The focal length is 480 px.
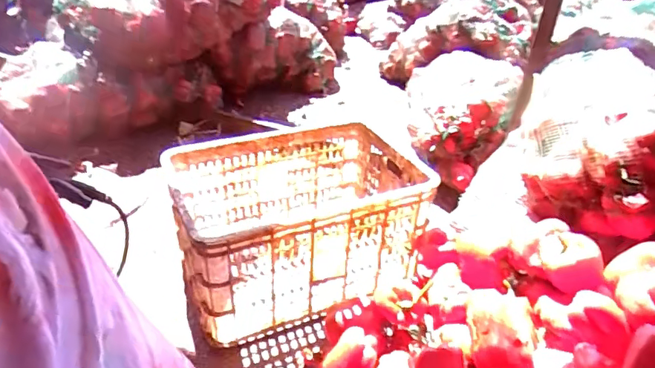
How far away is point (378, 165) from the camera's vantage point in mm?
1288

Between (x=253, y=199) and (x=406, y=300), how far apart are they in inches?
19.34

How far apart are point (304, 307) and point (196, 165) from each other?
413 mm

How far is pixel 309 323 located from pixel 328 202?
39.5cm

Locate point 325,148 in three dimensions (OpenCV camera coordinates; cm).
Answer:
(-0.5, -9.1, 121.0)

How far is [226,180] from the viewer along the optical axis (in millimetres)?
1144

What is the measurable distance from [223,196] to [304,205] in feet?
0.733

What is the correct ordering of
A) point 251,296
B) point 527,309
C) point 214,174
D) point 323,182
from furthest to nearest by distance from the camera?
1. point 323,182
2. point 214,174
3. point 251,296
4. point 527,309

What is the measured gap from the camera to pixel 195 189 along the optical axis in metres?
1.149

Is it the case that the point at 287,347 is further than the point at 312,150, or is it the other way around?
the point at 312,150

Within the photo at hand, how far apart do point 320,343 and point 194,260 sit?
1.028 feet

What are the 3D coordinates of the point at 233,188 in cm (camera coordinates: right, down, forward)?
(-22.9, 1.0, 116.6)

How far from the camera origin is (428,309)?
2.908 ft

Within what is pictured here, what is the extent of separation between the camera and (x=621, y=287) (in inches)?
30.89

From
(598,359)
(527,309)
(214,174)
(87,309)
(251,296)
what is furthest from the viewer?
(214,174)

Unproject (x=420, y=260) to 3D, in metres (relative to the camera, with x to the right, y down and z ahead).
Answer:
(0.199, 0.164, 1.019)

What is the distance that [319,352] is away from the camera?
958 mm

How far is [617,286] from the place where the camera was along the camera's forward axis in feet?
2.595

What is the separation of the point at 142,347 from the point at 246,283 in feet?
2.405

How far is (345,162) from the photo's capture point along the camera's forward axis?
4.172 ft

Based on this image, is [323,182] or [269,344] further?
[323,182]

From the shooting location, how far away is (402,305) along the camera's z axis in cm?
88.4

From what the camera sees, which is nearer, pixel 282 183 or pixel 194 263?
pixel 194 263
